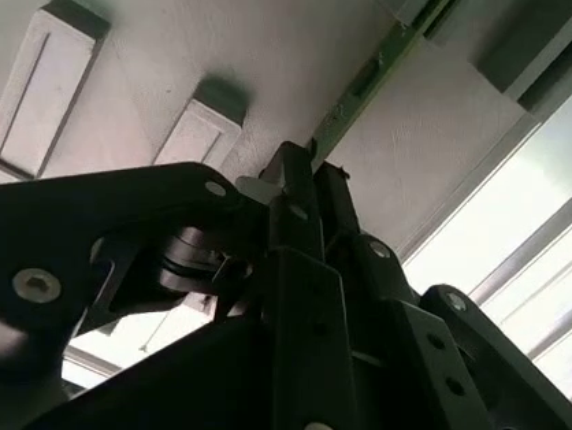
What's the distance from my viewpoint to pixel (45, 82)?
154 mm.
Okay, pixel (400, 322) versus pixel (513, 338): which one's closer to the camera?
Pixel (400, 322).
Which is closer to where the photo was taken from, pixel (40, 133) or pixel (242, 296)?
Pixel (242, 296).
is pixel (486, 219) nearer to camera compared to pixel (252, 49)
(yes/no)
No.
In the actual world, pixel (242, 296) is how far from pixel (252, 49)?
82 mm.
